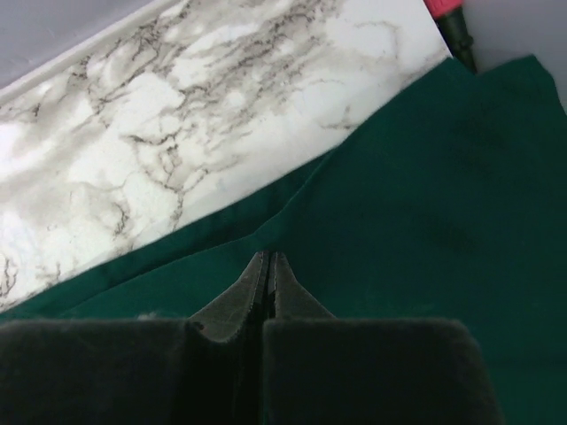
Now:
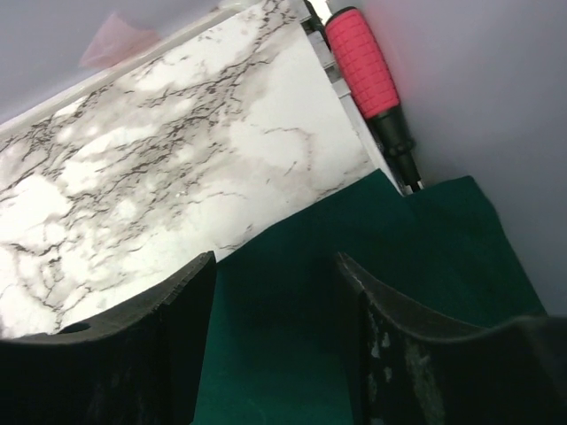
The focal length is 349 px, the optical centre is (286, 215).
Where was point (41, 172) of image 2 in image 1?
[151, 69]
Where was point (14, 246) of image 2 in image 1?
[132, 138]
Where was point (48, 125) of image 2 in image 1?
[154, 26]
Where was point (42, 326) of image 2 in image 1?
[166, 205]
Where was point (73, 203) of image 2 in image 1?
[185, 96]
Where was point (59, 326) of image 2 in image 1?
[181, 204]
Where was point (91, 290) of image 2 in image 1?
[208, 172]
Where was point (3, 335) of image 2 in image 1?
[131, 215]
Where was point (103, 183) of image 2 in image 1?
[212, 77]
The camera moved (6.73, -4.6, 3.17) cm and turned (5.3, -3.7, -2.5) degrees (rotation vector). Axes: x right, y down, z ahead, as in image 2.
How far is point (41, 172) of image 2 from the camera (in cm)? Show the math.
Same point in image 1: (151, 69)
Lens distortion: small
With the camera's turn undone = (151, 69) rotated by (-5.3, 3.7, 2.5) degrees = (186, 103)
Disparity in x = 186 − 41 = 145 px
Pixels from centre = 186 − 286 = -100 px
Depth = (focal length × move right − pixels from centre × move ahead) ÷ disparity = (349 × 6.73 − (-100) × 3.17) ÷ 145 = (2348.77 − (-317)) ÷ 145 = 2665.77 ÷ 145 = 18.4 cm
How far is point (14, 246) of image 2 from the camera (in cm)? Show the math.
Same point in image 1: (132, 138)
Lens distortion: small
With the camera's turn undone = (132, 138) rotated by (-5.3, 3.7, 2.5) degrees = (163, 167)
Disparity in x = 163 − 14 = 149 px
Pixels from centre = 163 − 286 = -123 px
Depth = (focal length × move right − pixels from centre × move ahead) ÷ disparity = (349 × 6.73 − (-123) × 3.17) ÷ 149 = (2348.77 − (-389.91)) ÷ 149 = 2738.68 ÷ 149 = 18.4 cm
